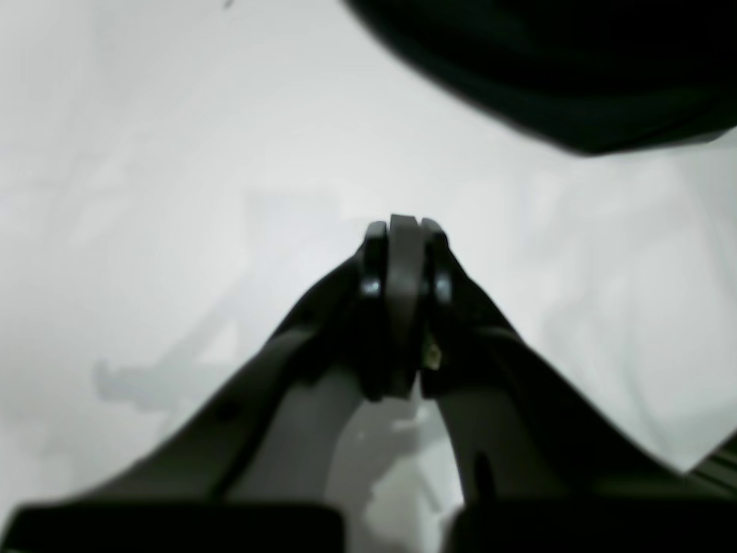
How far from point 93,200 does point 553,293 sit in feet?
0.713

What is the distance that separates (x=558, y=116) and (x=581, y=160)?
0.026 metres

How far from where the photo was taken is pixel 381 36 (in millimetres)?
204

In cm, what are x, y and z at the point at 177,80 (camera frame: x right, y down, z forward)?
(-8.4, -8.7, 19.2)

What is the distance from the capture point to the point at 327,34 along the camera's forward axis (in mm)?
200

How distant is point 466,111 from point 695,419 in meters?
0.205

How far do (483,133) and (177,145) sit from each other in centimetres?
14.4

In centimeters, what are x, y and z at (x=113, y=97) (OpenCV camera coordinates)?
(-11.1, -7.8, 19.0)

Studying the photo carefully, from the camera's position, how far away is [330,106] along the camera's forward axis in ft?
0.651

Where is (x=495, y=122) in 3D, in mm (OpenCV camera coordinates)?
(65, -79, 210)

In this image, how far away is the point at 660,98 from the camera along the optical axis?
21.8cm

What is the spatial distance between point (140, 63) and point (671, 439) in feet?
1.046

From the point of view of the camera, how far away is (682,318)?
0.217m

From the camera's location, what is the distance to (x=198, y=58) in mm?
194

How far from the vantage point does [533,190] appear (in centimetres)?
21.1

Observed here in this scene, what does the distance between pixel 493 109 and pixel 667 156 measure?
0.342 feet

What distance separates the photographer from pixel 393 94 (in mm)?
203

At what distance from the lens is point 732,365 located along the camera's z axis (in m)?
0.218
